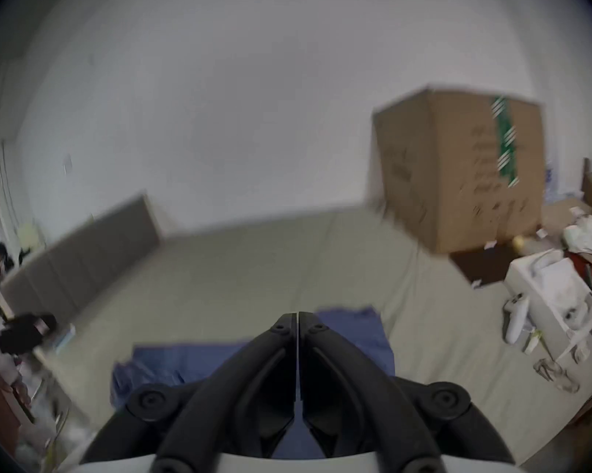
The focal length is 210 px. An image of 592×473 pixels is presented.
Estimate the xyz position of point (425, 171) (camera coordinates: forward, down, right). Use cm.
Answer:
(50.3, -18.4, 37.1)

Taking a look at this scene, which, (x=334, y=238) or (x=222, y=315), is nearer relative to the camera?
(x=222, y=315)

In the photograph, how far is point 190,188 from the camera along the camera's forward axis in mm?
1164

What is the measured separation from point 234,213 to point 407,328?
1.09 metres

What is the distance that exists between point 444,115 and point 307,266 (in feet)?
1.87

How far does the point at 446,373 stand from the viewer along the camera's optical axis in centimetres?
24.9

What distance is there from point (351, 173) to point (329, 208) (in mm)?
220

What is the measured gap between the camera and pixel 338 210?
101.7cm

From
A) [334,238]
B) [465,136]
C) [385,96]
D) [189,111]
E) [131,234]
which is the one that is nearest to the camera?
[465,136]

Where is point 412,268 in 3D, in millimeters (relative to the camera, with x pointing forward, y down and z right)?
(520, 90, 325)

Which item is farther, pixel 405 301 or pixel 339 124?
pixel 339 124

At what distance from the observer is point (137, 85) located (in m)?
0.85

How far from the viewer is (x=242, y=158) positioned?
3.456 feet

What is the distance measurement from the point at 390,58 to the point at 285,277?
45.13 inches

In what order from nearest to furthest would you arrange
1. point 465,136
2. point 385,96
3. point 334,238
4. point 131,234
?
point 465,136 < point 334,238 < point 385,96 < point 131,234

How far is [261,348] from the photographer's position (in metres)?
0.08

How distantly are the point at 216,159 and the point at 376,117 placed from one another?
875 millimetres

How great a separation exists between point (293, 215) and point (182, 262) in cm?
58.3

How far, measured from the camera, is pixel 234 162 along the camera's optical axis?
106.7 centimetres

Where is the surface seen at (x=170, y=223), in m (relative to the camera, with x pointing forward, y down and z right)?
(1.305, -0.085, -0.888)

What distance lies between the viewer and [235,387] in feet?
0.17

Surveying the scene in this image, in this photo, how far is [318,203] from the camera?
1.13 meters

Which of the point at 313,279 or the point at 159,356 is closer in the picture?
the point at 159,356
